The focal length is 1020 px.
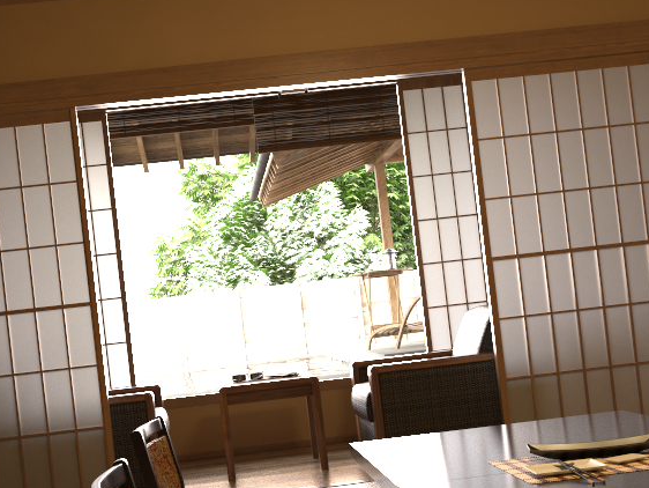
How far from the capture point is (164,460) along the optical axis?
10.7 ft

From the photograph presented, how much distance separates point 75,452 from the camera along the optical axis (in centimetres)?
752

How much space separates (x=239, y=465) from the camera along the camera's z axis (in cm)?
593

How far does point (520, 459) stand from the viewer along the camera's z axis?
2826 millimetres

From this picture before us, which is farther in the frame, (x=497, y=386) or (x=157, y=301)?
(x=157, y=301)

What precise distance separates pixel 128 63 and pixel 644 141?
17.5 feet

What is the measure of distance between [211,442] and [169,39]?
271cm

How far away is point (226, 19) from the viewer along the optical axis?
197 inches

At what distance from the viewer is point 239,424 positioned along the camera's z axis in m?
6.50

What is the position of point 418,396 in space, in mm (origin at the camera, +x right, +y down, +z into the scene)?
(487, 789, 5294)

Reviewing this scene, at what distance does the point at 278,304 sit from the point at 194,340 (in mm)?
1133

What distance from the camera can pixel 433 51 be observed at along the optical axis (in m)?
5.07

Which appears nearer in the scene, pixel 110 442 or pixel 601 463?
pixel 601 463

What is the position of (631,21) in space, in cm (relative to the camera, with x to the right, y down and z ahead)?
(151, -109, 519)

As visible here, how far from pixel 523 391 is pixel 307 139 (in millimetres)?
2612

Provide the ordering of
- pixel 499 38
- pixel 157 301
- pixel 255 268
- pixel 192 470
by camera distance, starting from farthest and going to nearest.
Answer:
pixel 255 268 > pixel 157 301 > pixel 192 470 > pixel 499 38

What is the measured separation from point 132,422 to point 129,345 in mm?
1388

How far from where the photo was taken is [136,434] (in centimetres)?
291

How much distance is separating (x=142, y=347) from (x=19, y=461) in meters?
4.93

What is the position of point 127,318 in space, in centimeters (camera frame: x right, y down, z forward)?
(-126, 48, 648)

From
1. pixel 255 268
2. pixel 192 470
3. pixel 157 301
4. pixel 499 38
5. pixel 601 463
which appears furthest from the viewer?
pixel 255 268

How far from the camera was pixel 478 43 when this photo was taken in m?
5.10

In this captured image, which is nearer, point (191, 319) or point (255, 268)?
point (191, 319)
